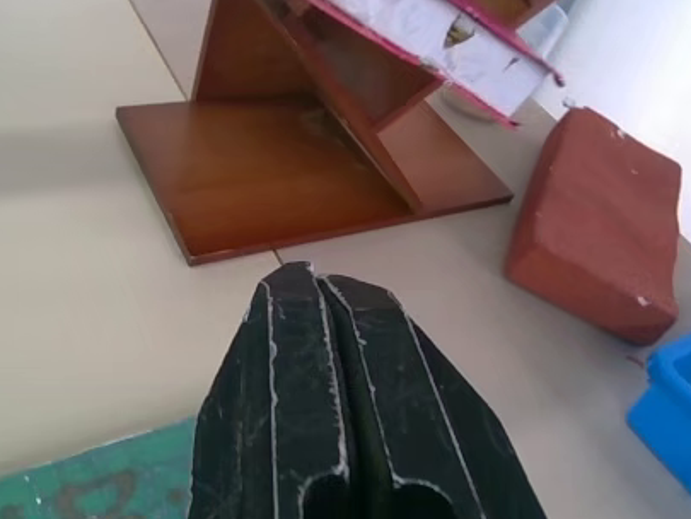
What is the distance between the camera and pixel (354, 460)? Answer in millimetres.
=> About 63 millimetres.
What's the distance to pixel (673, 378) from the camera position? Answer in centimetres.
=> About 40.4 centimetres.
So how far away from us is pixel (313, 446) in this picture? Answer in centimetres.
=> About 6.1 centimetres.
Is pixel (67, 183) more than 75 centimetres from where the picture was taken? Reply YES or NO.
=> NO.
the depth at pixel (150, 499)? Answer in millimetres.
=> About 269 millimetres.
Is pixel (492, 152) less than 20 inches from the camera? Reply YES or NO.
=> NO.
